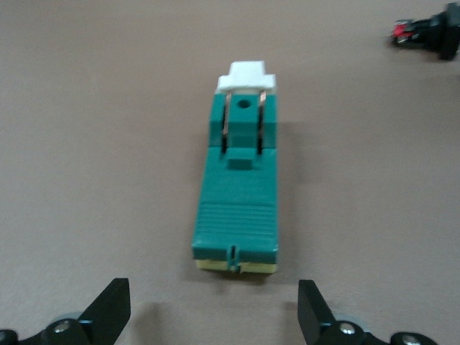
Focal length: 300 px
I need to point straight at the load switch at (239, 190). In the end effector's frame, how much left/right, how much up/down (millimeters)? You'd move 14mm right and 59mm up.
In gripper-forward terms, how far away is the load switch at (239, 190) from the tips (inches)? It's 0.2in.
